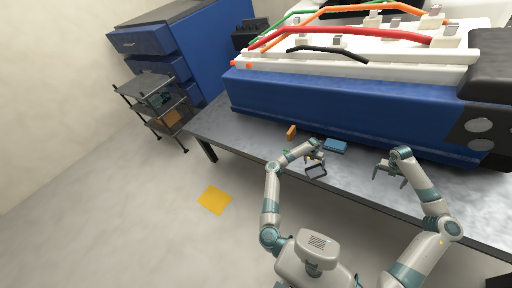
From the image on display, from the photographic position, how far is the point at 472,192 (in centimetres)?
120.0

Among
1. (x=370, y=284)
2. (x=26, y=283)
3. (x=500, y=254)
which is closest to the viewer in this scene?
(x=500, y=254)

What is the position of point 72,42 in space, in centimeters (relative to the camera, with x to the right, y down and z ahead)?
(-343.8, -190.2, 348.8)

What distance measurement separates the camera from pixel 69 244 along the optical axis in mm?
2611

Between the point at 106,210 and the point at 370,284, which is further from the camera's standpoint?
the point at 106,210

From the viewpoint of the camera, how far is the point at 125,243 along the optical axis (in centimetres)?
241.9

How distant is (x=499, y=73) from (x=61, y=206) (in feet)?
17.311

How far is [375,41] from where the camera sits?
1.547 metres

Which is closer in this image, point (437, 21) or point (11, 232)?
point (437, 21)

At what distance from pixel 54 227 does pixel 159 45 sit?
3266 millimetres

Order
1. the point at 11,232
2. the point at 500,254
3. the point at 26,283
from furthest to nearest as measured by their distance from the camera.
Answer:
the point at 11,232 > the point at 26,283 > the point at 500,254

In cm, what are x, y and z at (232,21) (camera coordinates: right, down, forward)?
(-48.1, -250.9, 381.2)

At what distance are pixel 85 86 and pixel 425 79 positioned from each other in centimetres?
531.7

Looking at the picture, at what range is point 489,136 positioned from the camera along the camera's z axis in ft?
3.554

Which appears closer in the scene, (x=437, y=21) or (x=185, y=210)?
(x=437, y=21)

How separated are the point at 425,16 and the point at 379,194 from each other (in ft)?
4.666

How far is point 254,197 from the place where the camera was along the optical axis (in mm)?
2433

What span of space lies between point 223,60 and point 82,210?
3.635m

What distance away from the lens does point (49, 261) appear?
2502mm

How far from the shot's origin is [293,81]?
163.3 cm

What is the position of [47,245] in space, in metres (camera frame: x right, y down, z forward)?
(-3.011, 1.466, 2.688)

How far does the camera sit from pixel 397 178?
137.1 cm

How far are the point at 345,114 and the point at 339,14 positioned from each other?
6.457 ft
